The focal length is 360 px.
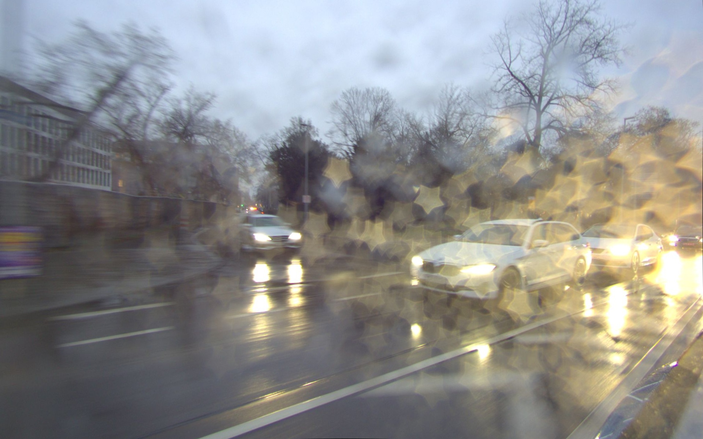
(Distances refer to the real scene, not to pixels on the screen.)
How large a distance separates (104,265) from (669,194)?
2337 inches

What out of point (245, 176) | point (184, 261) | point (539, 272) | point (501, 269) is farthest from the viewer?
point (245, 176)

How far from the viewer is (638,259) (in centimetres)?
1016

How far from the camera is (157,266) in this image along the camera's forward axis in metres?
9.90

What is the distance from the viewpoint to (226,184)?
65.7m

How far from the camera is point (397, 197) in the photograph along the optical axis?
35.6 meters

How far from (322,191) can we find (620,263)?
1235 inches

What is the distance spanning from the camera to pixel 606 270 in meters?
10.4

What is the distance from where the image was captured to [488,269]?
6.12 m

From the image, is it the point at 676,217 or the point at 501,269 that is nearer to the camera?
the point at 501,269

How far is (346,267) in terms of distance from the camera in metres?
10.3

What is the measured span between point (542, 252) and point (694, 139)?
48.1 meters

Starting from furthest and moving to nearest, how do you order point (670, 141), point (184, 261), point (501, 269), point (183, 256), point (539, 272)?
1. point (670, 141)
2. point (183, 256)
3. point (184, 261)
4. point (539, 272)
5. point (501, 269)

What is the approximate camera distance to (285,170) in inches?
1714

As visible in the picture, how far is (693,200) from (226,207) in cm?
6667

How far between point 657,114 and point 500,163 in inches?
704

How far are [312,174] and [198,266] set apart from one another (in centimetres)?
3282

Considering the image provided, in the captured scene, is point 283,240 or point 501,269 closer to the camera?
point 501,269

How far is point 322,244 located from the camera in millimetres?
29376

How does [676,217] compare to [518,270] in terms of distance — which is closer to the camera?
[518,270]

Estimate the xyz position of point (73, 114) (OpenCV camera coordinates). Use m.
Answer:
(-10.66, -3.79, 14.16)

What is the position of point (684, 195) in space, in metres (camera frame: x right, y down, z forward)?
(46.48, -2.56, 50.03)

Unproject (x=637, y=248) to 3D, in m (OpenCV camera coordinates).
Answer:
(8.23, 0.89, 10.30)
